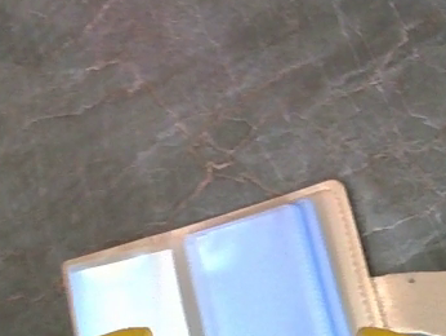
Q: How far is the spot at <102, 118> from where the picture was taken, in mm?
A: Roughly 285 millimetres.
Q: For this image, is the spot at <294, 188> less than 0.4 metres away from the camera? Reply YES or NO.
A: YES.
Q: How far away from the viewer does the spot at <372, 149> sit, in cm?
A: Roughly 19.9 centimetres.
